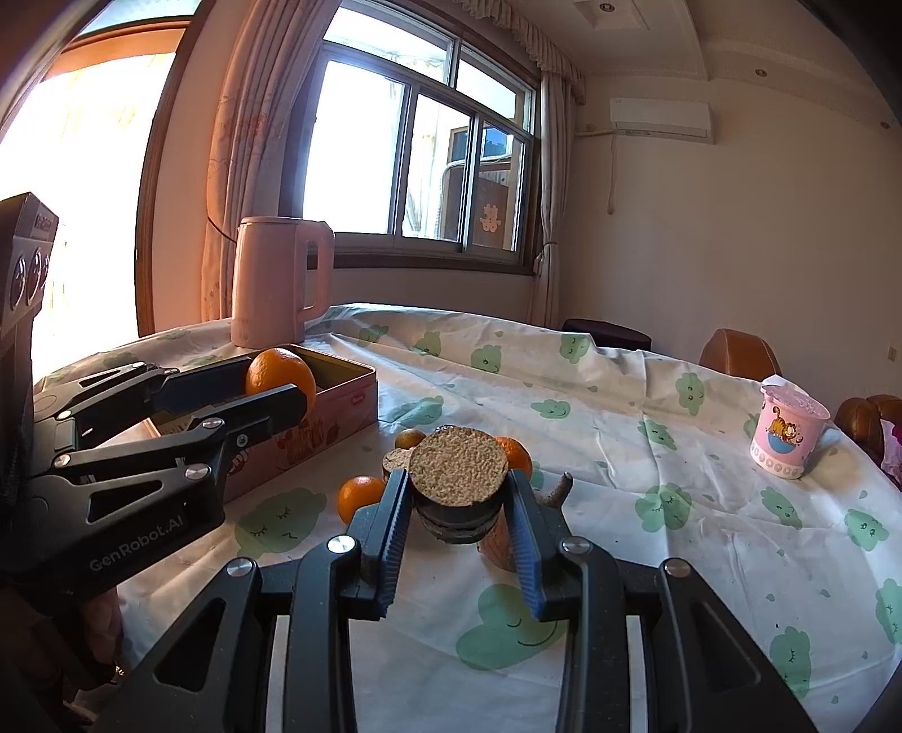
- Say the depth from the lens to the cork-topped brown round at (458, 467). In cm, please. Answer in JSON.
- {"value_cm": 11.0}
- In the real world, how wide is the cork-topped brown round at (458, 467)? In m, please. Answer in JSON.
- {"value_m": 0.032}
